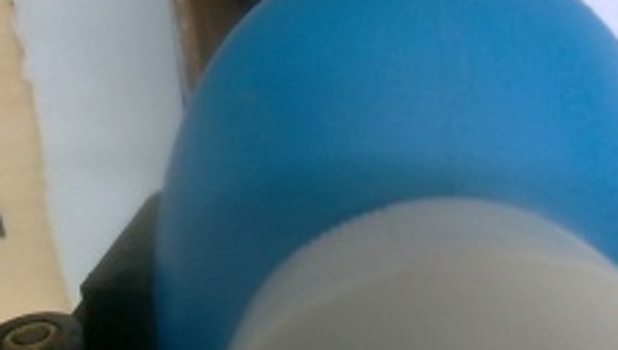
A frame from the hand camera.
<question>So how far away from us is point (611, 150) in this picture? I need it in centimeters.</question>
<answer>8</answer>
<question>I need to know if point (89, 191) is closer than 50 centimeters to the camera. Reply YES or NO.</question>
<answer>YES</answer>
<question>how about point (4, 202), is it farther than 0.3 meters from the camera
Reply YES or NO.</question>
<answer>YES</answer>
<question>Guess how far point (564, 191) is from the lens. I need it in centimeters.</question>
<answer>8</answer>
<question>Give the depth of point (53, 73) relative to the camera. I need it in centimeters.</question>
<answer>36</answer>
